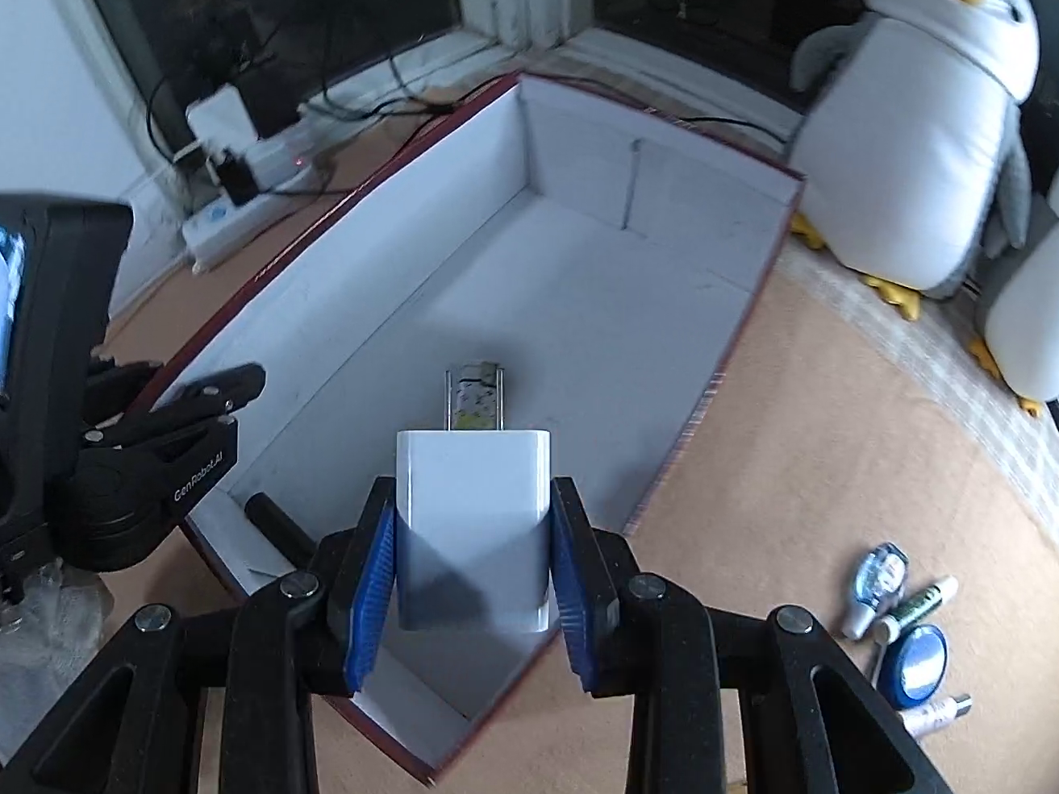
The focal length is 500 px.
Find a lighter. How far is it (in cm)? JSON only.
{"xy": [478, 397], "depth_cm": 26.4}
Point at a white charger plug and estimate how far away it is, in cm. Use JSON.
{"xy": [474, 513], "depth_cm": 10.0}
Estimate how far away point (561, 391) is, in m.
0.27
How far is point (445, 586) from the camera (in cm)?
9.7
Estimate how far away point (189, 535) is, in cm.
15.1
